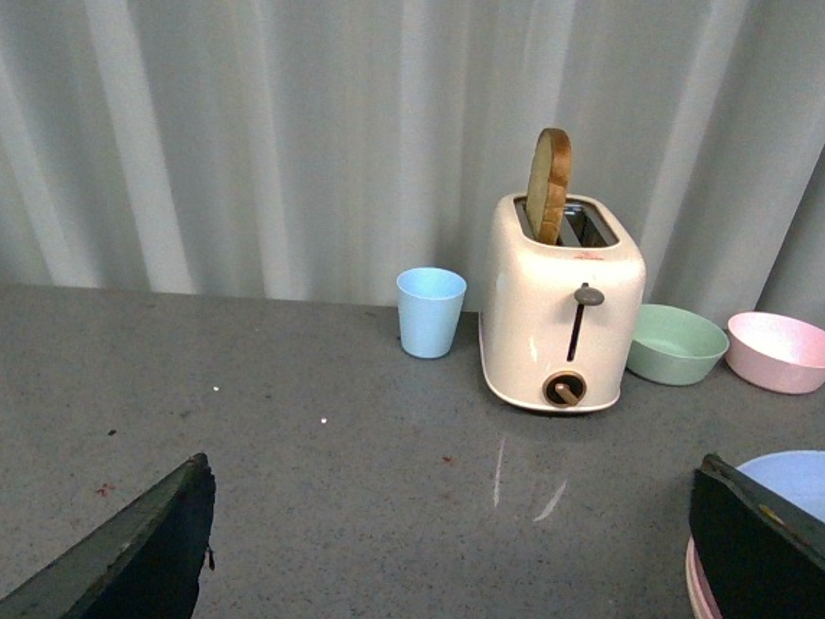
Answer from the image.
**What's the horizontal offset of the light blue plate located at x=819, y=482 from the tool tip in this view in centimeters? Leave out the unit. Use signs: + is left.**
-30.2

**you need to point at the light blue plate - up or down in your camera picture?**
down

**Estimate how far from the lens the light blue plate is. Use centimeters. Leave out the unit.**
41.8

